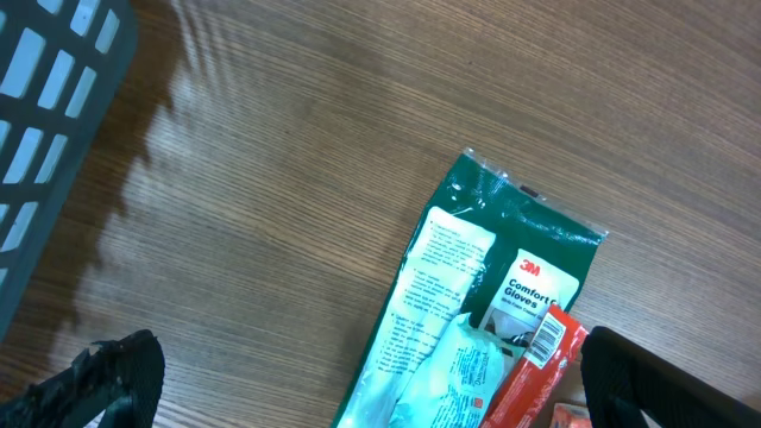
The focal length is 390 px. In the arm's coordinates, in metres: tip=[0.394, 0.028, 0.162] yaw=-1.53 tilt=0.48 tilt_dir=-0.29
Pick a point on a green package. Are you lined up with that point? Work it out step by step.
Green package: at (501, 253)
Going straight down, the gripper lands at: (338, 262)
Error right in the image: about 0.113 m
Error up in the image: about 0.006 m
Image right, in the arm's axes = (cos(yaw), sin(yaw)) = (cos(-1.53), sin(-1.53)) = (0.041, -0.999)
Image up, in the arm's axes = (-sin(yaw), cos(yaw)) = (0.999, 0.041)
Move = error right * image right + error up * image up = 0.113 * (0.041, -0.999) + 0.006 * (0.999, 0.041) = (0.011, -0.113) m
Target = tip + move = (0.394, 0.028) + (0.011, -0.113) = (0.405, -0.085) m
Length of the move = sqrt(0.011^2 + (-0.113)^2) = 0.114 m
Lined up (within 0.02 m)? 0.114 >= 0.02, so no
